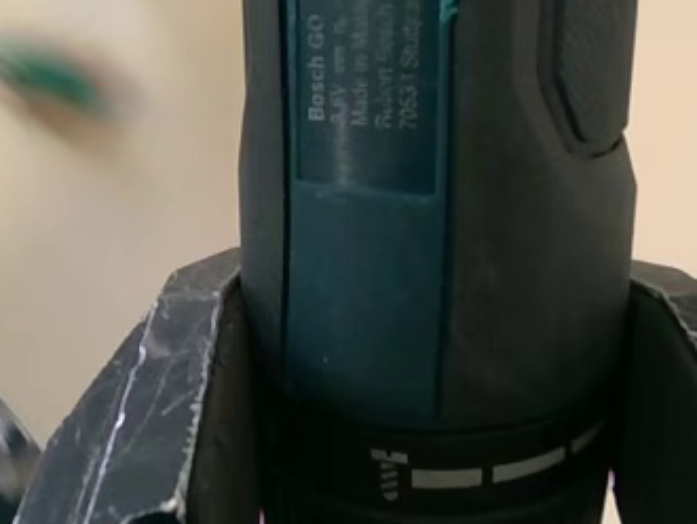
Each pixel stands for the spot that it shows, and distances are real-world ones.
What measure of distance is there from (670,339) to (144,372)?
45 millimetres

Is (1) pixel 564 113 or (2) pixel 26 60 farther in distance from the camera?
(2) pixel 26 60

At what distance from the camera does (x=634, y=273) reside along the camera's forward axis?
83 millimetres

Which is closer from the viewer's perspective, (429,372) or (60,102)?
(429,372)

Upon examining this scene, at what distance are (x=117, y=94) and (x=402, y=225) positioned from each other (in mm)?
216

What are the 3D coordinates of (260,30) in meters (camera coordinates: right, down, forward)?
(-0.007, -0.019, 0.068)

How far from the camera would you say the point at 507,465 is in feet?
0.246

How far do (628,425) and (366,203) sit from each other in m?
0.037

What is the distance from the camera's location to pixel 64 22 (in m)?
0.273

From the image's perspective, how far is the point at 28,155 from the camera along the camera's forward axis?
27.2 cm

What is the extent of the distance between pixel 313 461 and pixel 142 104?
0.201m

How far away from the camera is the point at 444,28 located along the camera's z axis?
61 mm

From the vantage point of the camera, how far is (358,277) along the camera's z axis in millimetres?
69

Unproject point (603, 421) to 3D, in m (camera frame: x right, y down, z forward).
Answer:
(0.024, 0.015, 0.080)

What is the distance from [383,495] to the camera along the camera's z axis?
0.077m

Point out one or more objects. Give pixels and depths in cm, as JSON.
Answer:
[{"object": "collar", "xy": [431, 470], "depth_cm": 7.4}]

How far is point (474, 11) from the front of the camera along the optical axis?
61mm
